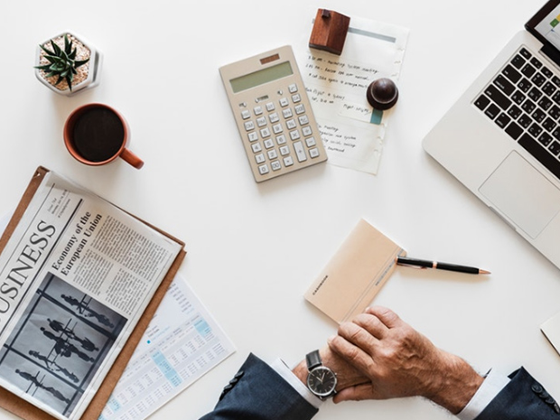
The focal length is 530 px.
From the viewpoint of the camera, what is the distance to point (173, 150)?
94cm

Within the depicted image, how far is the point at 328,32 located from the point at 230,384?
64 cm

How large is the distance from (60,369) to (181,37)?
0.64 m

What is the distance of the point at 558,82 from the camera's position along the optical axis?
90 cm

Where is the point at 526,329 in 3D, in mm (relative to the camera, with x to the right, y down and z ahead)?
(449, 218, 975)

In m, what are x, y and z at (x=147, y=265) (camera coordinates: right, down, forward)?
(-0.24, 0.10, 0.95)

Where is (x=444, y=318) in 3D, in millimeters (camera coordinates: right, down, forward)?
(300, 198, 970)

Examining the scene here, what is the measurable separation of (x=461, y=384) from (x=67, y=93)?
2.79 ft

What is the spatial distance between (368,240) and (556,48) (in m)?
0.45

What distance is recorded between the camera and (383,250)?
0.95 metres

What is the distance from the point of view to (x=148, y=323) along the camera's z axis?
96 cm

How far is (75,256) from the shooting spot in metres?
0.94

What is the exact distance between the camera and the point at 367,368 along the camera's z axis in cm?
91

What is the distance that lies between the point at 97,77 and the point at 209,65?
196mm

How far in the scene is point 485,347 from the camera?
98 centimetres

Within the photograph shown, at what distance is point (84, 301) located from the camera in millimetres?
946

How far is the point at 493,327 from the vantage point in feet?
3.20

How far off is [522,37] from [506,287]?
0.44 metres
